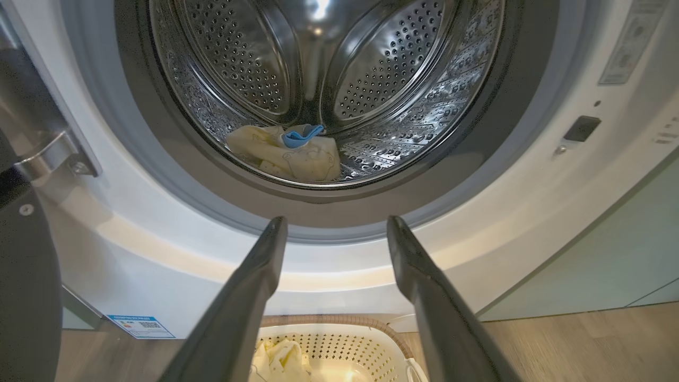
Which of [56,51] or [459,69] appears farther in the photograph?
[459,69]

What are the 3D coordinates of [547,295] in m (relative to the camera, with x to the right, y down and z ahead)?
(0.356, 0.191, 0.431)

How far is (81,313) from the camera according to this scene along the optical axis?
0.344 meters

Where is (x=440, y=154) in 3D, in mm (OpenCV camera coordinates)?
(111, -33, 285)

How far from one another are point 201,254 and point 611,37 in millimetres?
392

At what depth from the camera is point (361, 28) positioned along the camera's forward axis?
0.465 meters

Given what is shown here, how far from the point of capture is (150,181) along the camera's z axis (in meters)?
0.216

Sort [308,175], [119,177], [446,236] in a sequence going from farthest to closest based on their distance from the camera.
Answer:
[308,175] → [446,236] → [119,177]

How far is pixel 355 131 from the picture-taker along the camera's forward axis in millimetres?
573

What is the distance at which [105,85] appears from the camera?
16.3 centimetres

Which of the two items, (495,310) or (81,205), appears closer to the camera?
(81,205)

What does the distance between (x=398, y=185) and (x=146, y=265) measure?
0.285 metres

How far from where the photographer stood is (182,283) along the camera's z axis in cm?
29.8

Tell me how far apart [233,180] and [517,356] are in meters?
0.661

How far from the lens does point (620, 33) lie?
0.498ft

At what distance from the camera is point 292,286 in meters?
0.331

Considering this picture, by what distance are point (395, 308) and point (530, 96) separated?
1.104 feet

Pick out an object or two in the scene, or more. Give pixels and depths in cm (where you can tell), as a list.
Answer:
- washing machine door [24,286]
- small blue sticker [141,327]: 39.3 cm
